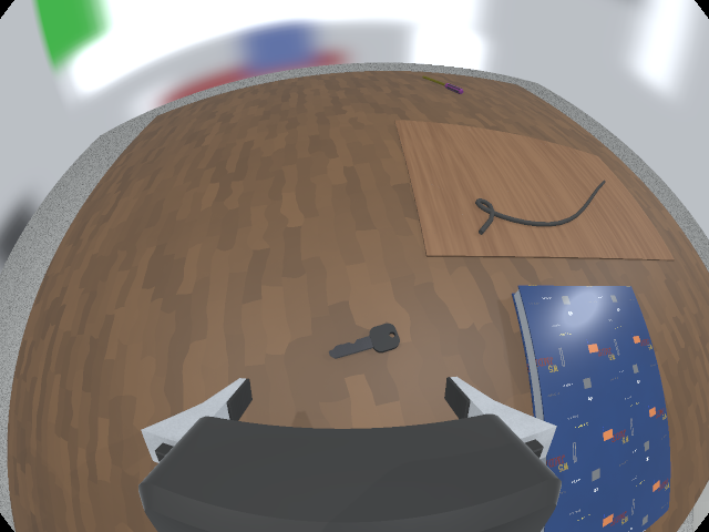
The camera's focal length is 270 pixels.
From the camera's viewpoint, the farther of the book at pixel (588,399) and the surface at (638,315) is the surface at (638,315).
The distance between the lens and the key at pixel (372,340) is 17 centimeters.
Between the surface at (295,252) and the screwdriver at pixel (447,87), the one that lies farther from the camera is the screwdriver at pixel (447,87).
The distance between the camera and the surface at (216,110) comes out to 48 centimeters.
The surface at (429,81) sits 56 centimeters from the camera.
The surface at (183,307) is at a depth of 19 centimeters.
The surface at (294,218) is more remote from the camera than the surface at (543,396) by 12 centimeters.
